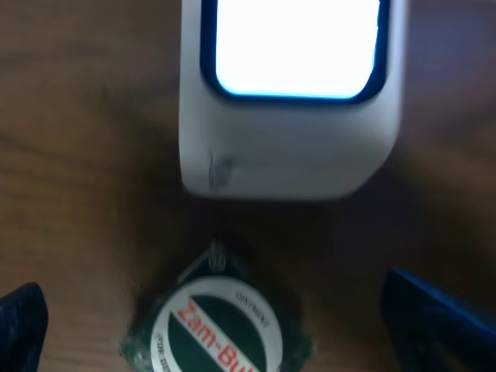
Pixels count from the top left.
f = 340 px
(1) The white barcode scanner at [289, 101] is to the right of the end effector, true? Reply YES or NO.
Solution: YES
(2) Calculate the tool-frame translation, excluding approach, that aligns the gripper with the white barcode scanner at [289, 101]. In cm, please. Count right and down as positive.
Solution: [3.1, -4.7]
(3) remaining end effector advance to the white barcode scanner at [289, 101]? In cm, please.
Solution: 5.4
